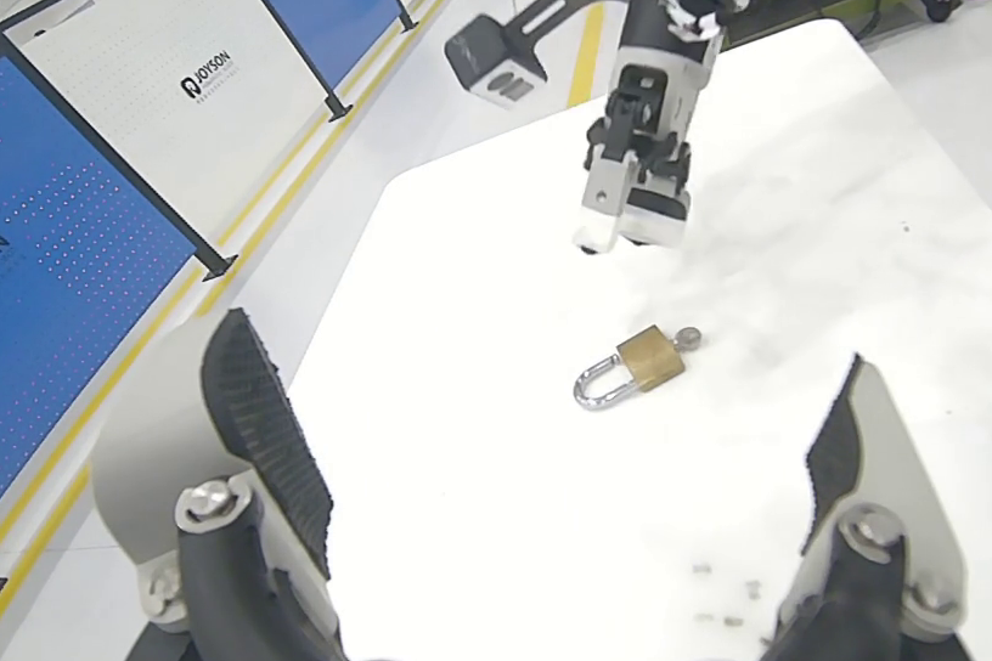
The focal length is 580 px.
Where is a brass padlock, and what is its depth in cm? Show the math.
Location: (651, 355)
Endpoints: (575, 399), (699, 332)
Size in the image = sqrt((699 - 575)**2 + (399 - 332)**2) = 141 px
True size ~ 9.7 cm
Depth = focal length * true size / size in the image = 580 * 9.7 / 141 = 39.9 cm
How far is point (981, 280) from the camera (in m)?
0.341
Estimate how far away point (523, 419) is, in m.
0.411
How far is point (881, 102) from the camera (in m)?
0.493
